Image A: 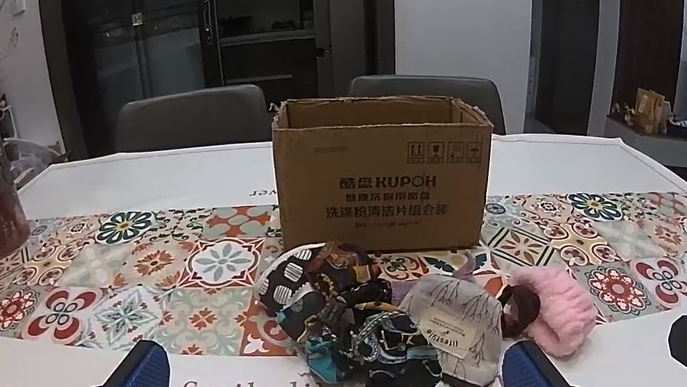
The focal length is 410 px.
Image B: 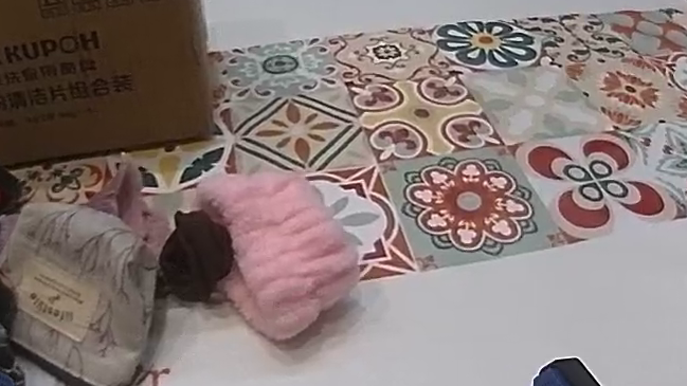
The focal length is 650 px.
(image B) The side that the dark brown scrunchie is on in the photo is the left.
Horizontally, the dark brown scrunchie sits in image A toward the right.
